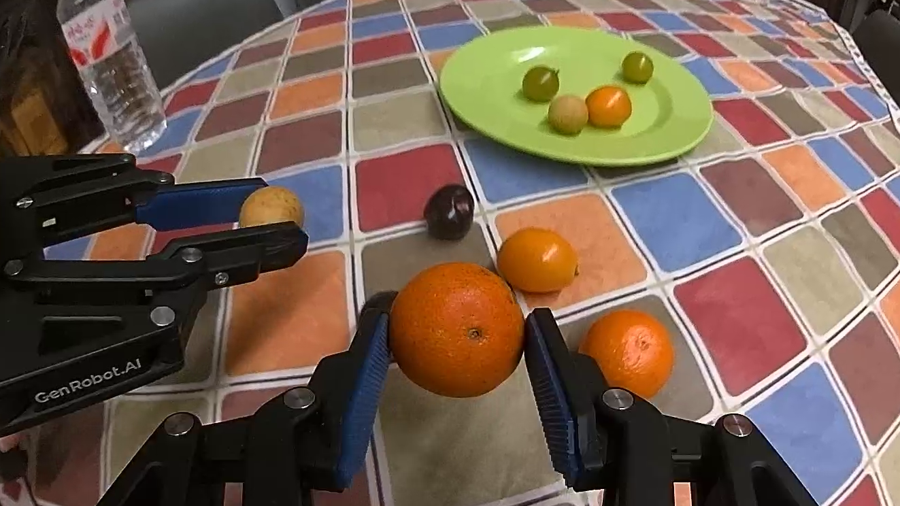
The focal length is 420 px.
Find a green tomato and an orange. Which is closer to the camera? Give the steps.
Green tomato: pixel (539, 82), depth ≈ 30.3 cm
Orange: pixel (456, 319), depth ≈ 10.9 cm
Depths: 10.9 < 30.3
Closer: orange
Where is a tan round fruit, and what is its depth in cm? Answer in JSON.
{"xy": [271, 205], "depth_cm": 14.7}
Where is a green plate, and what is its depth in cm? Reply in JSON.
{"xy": [483, 73], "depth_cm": 34.1}
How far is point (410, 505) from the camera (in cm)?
13.1
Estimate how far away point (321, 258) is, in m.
0.22
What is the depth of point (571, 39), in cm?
38.0
